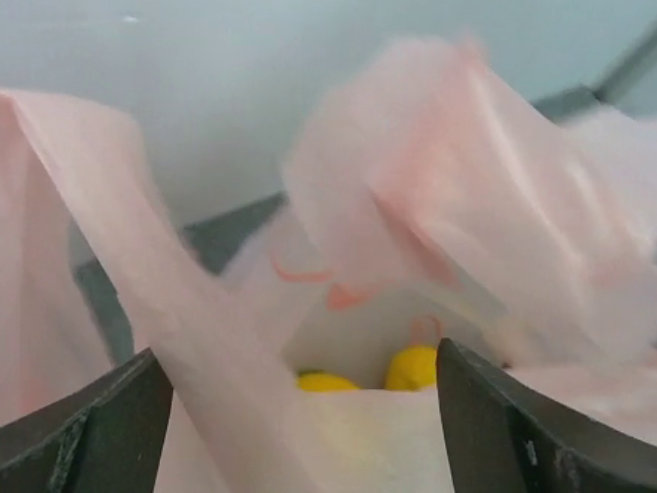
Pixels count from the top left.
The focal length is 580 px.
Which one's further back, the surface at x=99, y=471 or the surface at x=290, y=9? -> surface at x=290, y=9
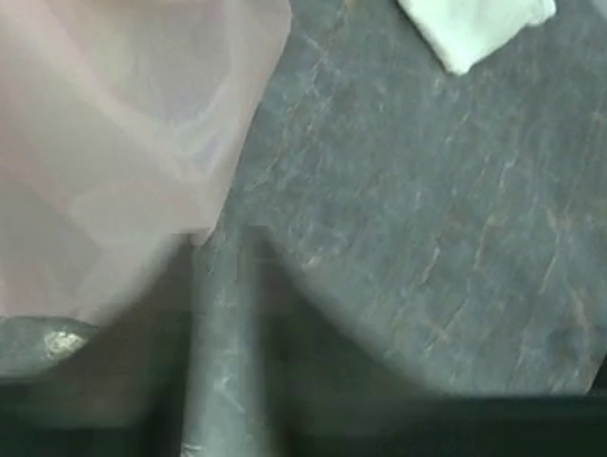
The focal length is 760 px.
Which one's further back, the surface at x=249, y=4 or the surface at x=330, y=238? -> surface at x=330, y=238
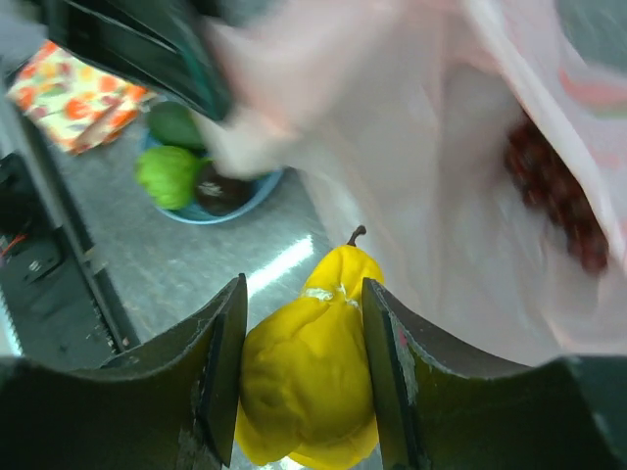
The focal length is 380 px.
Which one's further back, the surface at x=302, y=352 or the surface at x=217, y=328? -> surface at x=302, y=352
